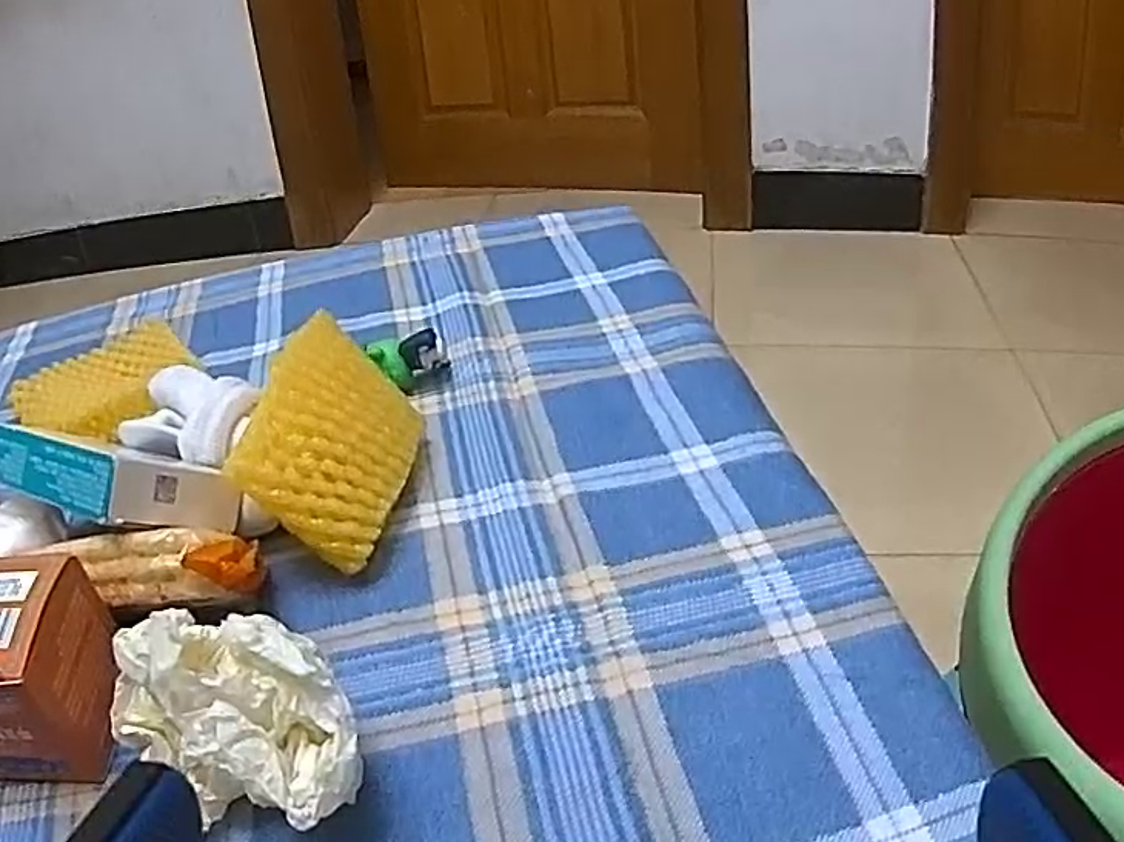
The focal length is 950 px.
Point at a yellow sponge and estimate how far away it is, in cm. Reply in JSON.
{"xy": [330, 447], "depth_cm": 27.4}
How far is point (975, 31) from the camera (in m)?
1.527
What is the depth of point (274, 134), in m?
1.790
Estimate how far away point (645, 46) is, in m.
1.813
